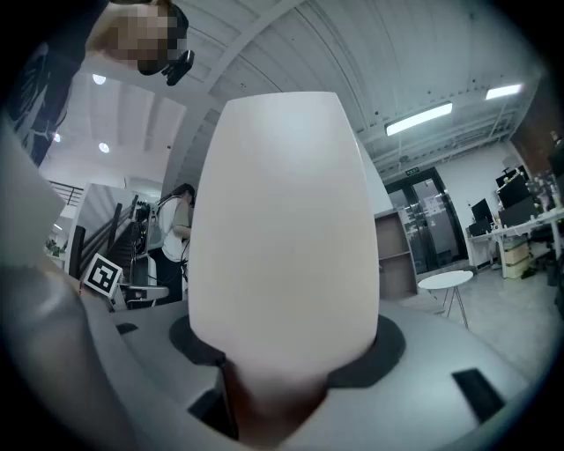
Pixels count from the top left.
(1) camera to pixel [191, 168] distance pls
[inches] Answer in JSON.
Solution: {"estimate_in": 80.3}
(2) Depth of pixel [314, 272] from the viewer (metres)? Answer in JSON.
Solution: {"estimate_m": 0.055}
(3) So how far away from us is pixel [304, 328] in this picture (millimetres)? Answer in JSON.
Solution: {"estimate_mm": 50}
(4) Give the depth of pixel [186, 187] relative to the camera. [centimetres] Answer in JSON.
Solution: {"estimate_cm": 116.5}
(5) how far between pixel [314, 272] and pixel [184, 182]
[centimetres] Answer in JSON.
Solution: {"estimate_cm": 314.3}
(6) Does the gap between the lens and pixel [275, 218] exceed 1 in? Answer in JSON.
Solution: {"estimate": true}
